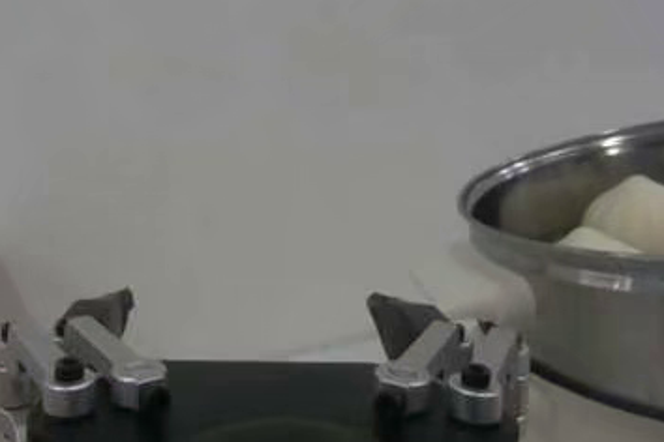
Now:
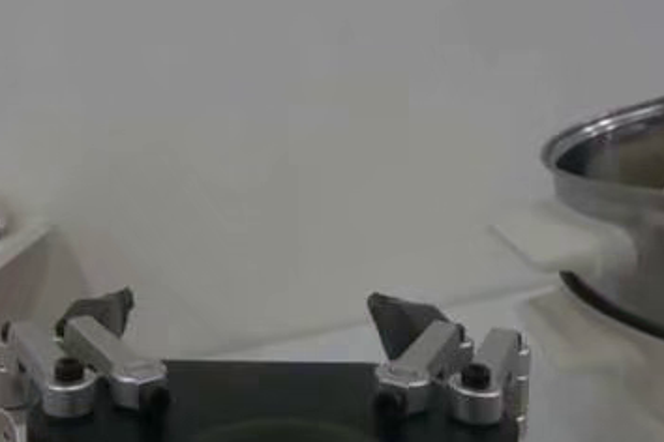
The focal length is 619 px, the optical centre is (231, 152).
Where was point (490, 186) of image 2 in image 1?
[425, 216]
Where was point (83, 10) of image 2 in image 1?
[24, 37]
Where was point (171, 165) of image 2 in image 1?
[112, 194]
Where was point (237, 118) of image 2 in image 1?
[178, 148]
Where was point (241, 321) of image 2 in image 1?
[181, 350]
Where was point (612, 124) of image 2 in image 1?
[526, 166]
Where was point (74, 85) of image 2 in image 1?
[14, 112]
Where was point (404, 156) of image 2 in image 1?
[342, 186]
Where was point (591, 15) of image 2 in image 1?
[520, 53]
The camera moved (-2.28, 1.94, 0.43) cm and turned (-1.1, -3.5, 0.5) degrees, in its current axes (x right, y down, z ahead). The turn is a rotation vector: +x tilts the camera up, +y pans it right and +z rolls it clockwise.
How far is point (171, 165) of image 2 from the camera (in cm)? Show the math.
Same point in image 1: (112, 194)
Lens distortion: small
Corrected for the turn = (112, 194) rotated by (1.1, 3.5, -0.5) degrees = (151, 183)
Shift in x = 151 - 171 = -20 px
Pixels from centre = 151 - 231 = -80 px
Depth = (focal length * move right - pixels from centre * move ahead) / shift = (619 * (-2.28) - (-80) * 0.43) / (-20) = (-1411.32 - (-34.4)) / (-20) = -1376.92 / (-20) = 68.8 cm
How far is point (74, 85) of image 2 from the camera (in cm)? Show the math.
Same point in image 1: (14, 112)
Lens distortion: small
Corrected for the turn = (14, 112) rotated by (1.1, 3.5, -0.5) degrees = (55, 103)
Shift in x = 55 - 74 = -19 px
Pixels from centre = 55 - 231 = -176 px
Depth = (focal length * move right - pixels from centre * move ahead) / shift = (619 * (-2.28) - (-176) * 0.43) / (-19) = (-1411.32 - (-75.68)) / (-19) = -1335.64 / (-19) = 70.3 cm
